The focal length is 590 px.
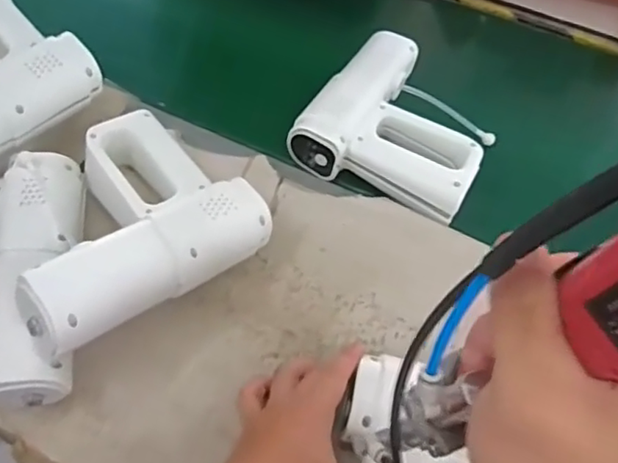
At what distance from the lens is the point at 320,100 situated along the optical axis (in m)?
0.619

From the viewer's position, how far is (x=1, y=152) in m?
0.491

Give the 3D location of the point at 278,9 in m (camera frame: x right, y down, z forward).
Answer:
(-0.055, -0.380, 0.968)

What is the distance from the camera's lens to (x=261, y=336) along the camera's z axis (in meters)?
0.512

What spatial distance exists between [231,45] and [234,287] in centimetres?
60.4

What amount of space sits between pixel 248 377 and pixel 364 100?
310 mm

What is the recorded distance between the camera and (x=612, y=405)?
201 millimetres

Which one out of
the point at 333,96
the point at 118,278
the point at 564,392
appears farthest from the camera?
the point at 333,96

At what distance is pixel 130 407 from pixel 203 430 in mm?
59

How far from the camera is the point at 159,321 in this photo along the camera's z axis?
49.4 cm

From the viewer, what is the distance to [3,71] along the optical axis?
19.33 inches

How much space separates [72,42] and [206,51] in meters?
0.483

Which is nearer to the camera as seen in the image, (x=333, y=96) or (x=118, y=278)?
(x=118, y=278)

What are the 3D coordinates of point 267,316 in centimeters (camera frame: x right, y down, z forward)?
(-4.0, 7.2, 52.2)

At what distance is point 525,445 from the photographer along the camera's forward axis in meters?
0.209

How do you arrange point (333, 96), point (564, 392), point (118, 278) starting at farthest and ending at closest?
point (333, 96) > point (118, 278) > point (564, 392)

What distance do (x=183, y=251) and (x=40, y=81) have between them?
21.4 cm

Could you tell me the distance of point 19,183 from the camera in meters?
0.481

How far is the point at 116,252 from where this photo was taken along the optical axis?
0.420 meters

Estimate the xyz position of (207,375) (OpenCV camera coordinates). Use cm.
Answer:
(-8.5, 11.4, 48.1)

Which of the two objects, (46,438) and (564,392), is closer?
(564,392)

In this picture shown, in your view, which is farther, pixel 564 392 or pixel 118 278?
pixel 118 278

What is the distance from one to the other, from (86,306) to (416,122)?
0.392 meters
